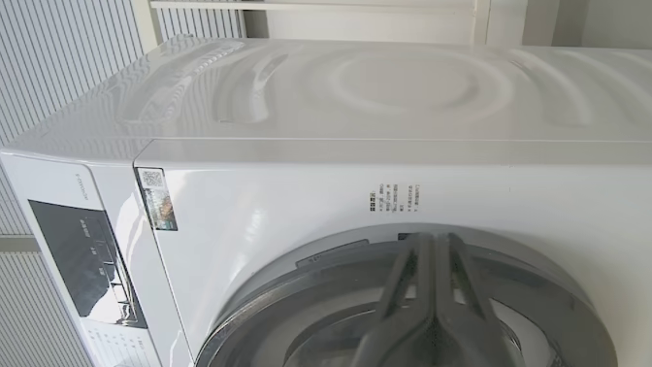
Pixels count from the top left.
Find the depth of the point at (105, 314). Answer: 55.1cm.
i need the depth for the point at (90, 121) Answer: 54.0cm.
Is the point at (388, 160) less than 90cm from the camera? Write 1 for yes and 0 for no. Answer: 1
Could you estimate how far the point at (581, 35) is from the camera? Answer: 106.9cm.
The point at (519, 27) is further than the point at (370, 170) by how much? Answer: 85.1cm.
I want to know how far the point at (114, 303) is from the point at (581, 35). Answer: 109.6cm.
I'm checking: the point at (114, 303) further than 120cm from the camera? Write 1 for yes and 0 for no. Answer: 0
